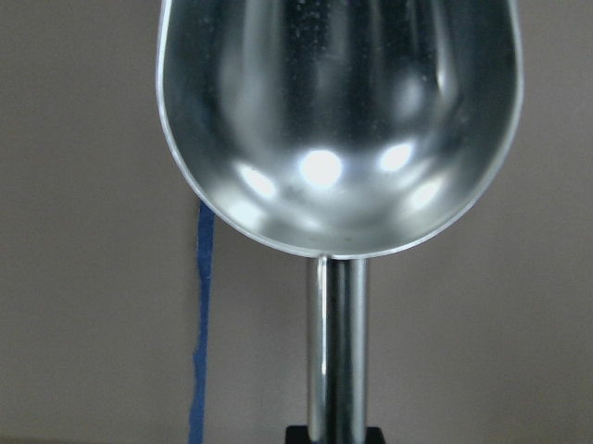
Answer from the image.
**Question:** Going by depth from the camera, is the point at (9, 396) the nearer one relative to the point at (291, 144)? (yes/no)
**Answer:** No.

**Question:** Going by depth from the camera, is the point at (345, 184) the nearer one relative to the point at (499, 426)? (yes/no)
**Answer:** Yes.

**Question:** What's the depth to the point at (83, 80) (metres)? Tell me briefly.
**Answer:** Its depth is about 0.246 m.

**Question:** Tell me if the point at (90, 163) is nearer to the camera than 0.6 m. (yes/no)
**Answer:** Yes.

